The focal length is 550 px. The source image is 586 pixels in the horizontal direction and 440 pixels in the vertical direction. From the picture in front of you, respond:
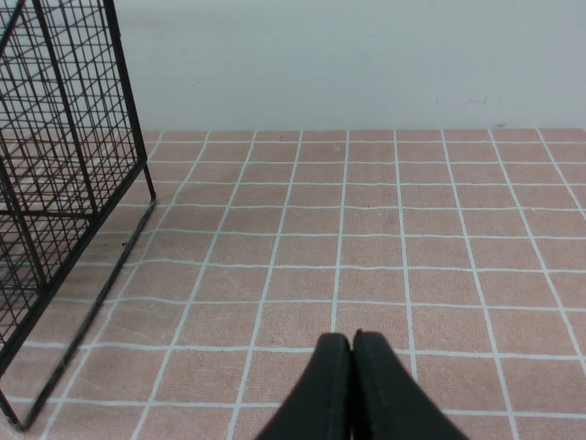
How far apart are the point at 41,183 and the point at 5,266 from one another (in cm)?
10.8

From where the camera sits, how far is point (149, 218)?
48.9cm

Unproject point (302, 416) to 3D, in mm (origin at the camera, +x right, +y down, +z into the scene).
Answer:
(1, 29, 82)

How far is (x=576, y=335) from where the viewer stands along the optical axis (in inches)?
13.74

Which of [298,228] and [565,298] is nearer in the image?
[565,298]

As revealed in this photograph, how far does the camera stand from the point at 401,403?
3.28 inches

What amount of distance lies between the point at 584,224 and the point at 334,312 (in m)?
0.233

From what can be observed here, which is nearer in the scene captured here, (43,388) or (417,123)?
(43,388)

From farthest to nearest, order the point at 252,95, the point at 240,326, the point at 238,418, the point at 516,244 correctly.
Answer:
the point at 252,95 > the point at 516,244 > the point at 240,326 > the point at 238,418

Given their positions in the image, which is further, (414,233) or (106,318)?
(414,233)

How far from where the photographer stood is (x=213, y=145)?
599 millimetres

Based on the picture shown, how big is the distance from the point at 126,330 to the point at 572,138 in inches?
18.89

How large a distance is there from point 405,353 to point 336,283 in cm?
8.1

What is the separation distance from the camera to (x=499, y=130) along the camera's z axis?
0.597 metres

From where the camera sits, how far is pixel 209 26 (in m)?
0.558

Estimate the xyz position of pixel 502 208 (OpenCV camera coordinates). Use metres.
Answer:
(0.184, -0.011, 0.476)

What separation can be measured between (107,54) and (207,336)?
0.331m

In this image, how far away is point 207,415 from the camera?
0.319 metres

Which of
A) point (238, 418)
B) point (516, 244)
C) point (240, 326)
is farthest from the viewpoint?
point (516, 244)

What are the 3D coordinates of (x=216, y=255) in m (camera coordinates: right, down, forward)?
(-0.060, 0.028, 0.442)

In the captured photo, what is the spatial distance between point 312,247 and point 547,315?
182 millimetres

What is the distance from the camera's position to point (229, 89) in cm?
59.7

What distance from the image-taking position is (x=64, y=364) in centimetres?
35.9
